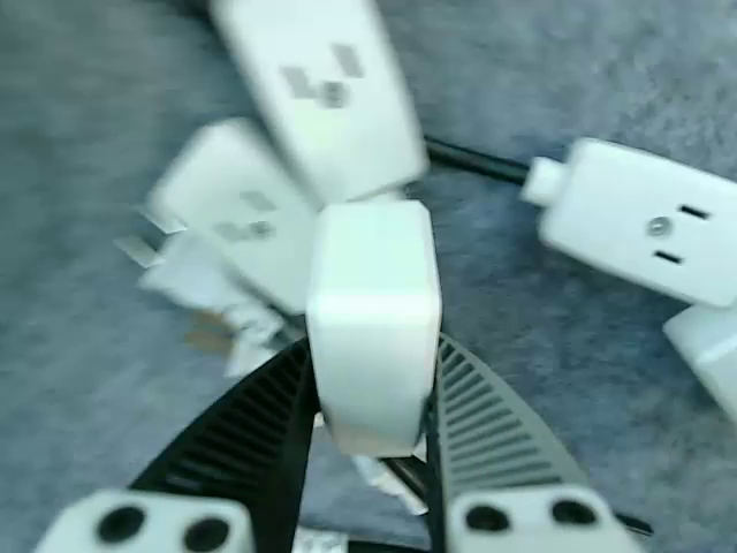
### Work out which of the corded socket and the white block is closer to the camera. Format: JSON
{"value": "white block"}

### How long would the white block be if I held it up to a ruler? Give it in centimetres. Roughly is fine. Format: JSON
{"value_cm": 6}

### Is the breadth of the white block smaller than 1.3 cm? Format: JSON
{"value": false}

